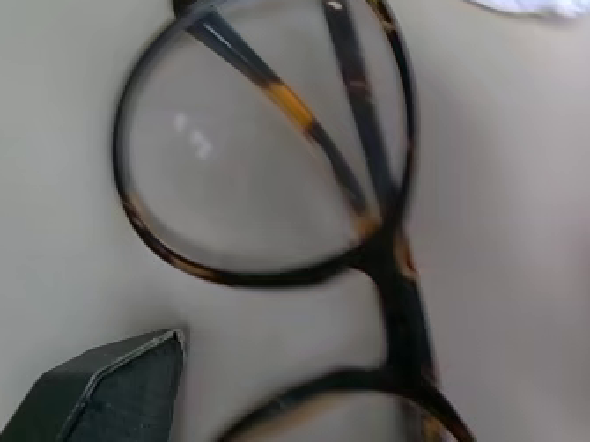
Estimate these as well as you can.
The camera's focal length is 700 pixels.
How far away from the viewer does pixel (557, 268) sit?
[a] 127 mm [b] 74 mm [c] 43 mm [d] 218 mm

a

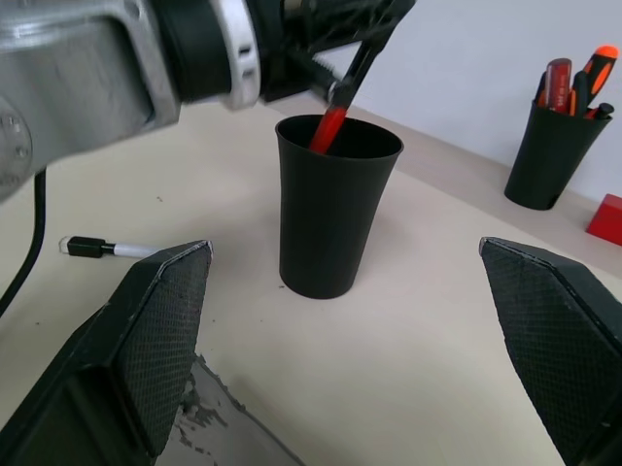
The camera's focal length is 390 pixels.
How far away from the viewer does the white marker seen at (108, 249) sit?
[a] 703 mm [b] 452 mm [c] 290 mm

c

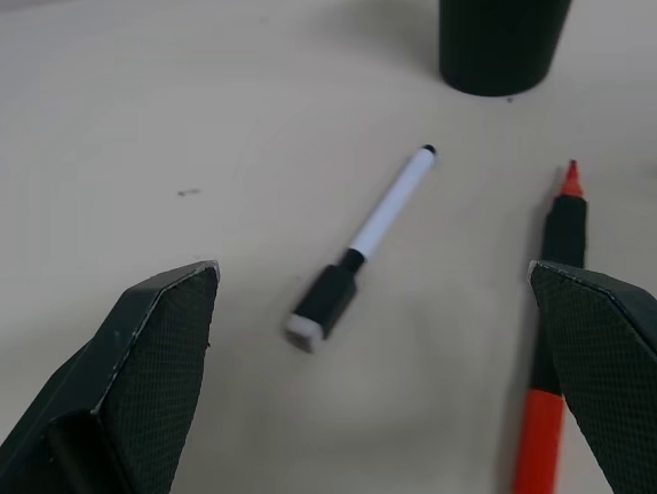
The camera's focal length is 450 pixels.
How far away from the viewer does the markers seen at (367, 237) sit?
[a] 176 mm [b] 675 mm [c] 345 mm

a

